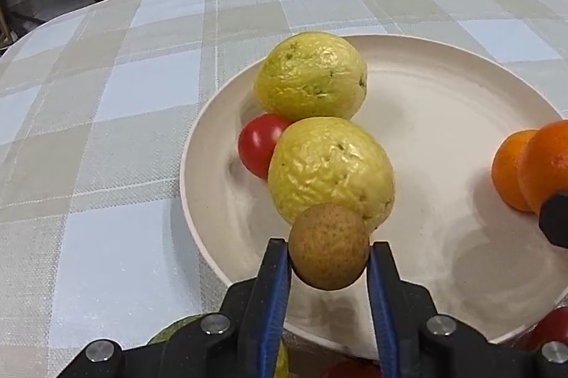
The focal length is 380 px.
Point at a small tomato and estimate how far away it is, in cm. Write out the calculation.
Position in the image: (261, 143)
Endpoints: (247, 170), (271, 114)
Span in pixels = sqrt((271 - 247)^2 + (170 - 114)^2) = 61 px
Actual span: about 3.5 cm
Distance from the camera = focal length * actual span / span in pixels = 380 * 3.5 / 61 = 21.8 cm
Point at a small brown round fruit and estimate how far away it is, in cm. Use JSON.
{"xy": [329, 246], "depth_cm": 11.7}
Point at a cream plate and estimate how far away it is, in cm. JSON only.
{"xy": [462, 111], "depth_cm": 26.3}
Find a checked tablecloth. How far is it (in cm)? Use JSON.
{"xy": [89, 167], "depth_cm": 23.8}
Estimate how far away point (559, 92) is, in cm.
29.7
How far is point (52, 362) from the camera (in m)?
0.140
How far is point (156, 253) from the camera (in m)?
0.194
